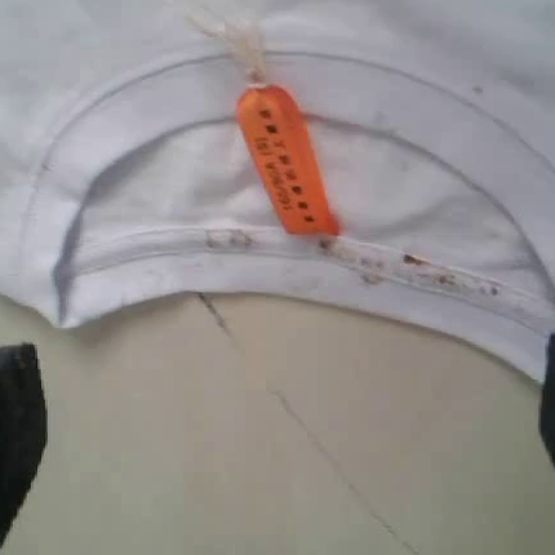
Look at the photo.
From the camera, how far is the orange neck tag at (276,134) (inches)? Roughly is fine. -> Looks like 7 in.
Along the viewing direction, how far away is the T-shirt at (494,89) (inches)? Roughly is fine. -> 7 in, roughly.
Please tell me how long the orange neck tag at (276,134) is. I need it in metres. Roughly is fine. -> Around 0.05 m, longest side.
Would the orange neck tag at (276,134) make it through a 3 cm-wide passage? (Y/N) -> Y
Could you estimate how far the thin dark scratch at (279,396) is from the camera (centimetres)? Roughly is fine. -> About 24 cm.
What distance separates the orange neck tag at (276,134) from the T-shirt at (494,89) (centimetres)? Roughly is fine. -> Somewhere around 6 cm.
